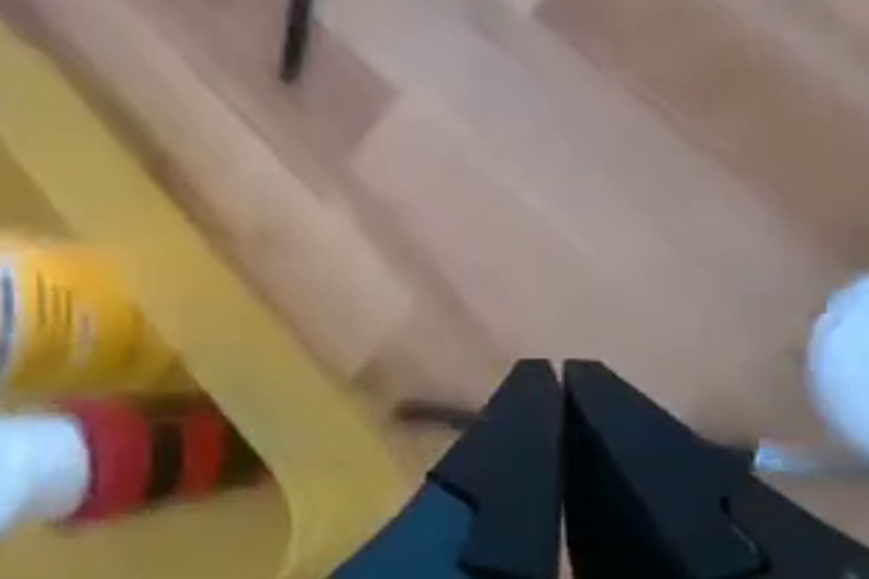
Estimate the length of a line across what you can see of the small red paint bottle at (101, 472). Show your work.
True size ≈ 2.9 cm
Edges: (91, 403), (109, 517)
Size in the image = sqrt((109 - 91)^2 + (517 - 403)^2) = 115 px
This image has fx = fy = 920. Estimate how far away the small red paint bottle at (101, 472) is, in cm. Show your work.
Distance = focal length * true size / size in the image = 920 * 2.9 / 115 = 23.2 cm
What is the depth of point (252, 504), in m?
0.30
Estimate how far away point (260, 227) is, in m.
0.31
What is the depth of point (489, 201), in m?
0.28
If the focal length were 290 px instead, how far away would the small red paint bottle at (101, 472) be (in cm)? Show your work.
Distance = focal length * true size / size in the image = 290 * 2.9 / 115 = 7.3 cm
